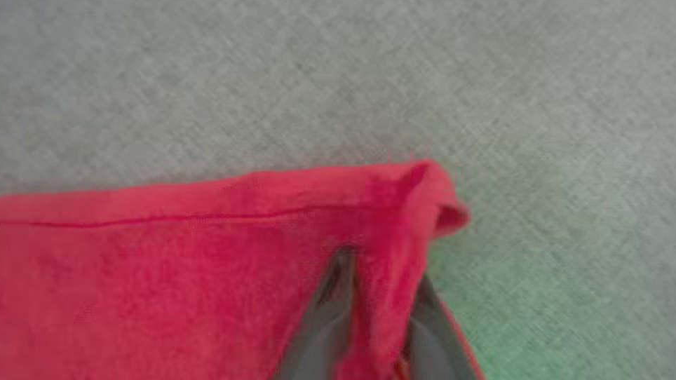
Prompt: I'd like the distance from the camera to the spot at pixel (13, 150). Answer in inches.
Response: About 4.2 inches.

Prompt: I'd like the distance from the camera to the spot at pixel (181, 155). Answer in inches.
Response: About 4.2 inches.

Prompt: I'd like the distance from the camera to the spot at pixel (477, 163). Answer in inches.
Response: About 4.3 inches.

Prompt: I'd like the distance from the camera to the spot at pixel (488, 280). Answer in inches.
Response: About 4.2 inches.

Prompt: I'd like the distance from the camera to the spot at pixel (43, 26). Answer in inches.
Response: About 4.2 inches.

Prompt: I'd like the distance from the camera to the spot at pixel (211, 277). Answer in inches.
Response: About 4.1 inches.

